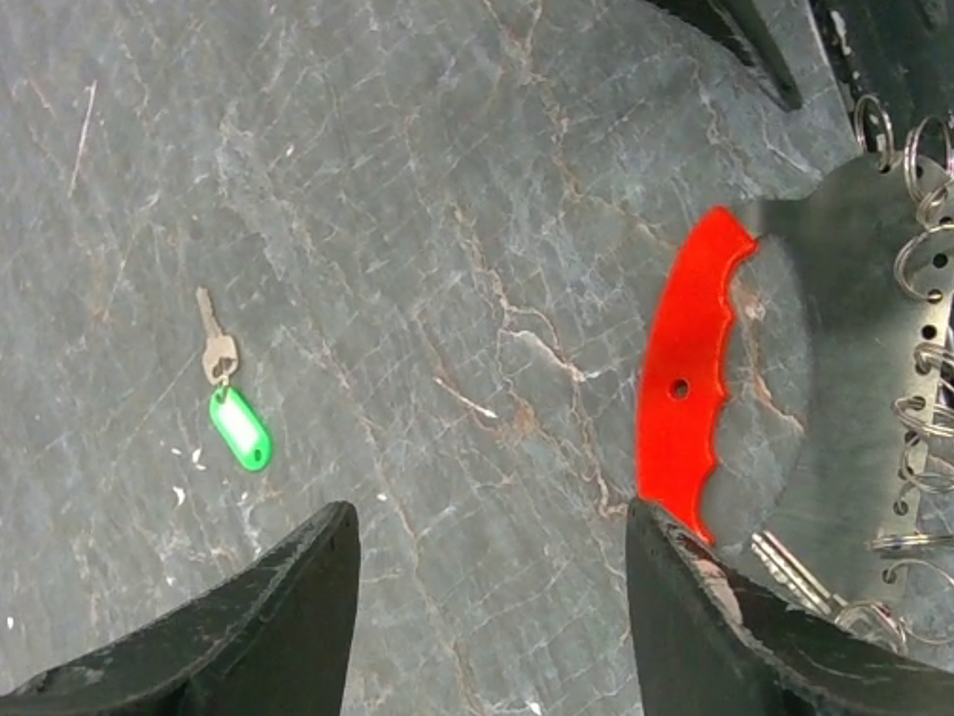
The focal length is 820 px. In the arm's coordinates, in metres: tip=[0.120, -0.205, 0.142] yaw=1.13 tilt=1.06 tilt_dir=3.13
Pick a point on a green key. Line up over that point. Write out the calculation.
Green key: at (235, 418)
Spot straight below the gripper: (742, 485)
Error right in the image ~ -0.245 m
Error up in the image ~ 0.026 m
Image right, in the arm's axes = (cos(yaw), sin(yaw)) = (cos(1.13), sin(1.13)) = (0.427, 0.904)
Image up, in the arm's axes = (-sin(yaw), cos(yaw)) = (-0.904, 0.427)
Move = error right * image right + error up * image up = -0.245 * (0.427, 0.904) + 0.026 * (-0.904, 0.427) = (-0.128, -0.210) m
Target = tip + move = (0.120, -0.205) + (-0.128, -0.210) = (-0.008, -0.415) m
Distance to move = sqrt((-0.128)**2 + (-0.210)**2) = 0.246 m
Already lined up (within 0.02 m)? 0.246 >= 0.02, so no
